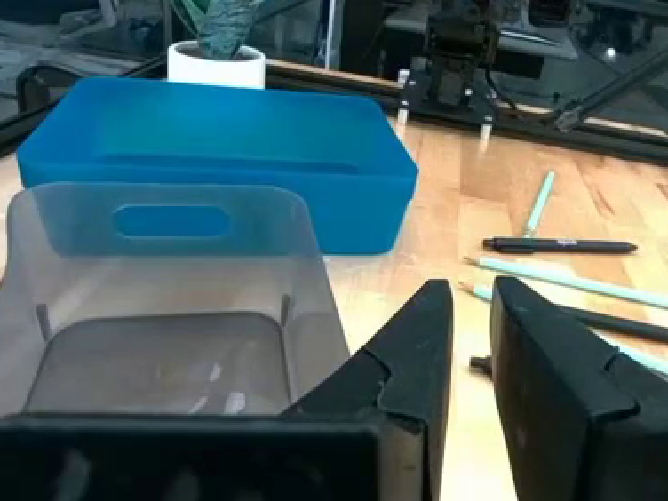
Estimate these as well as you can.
Can you tell if your hand is to the right of the black pen @ (508, 244)? Return a boolean.
=> False
Is a 50 centimetres forward movement of the gripper going to overshoot the black pen @ (508, 244) with the fingertips? Return a boolean.
=> True
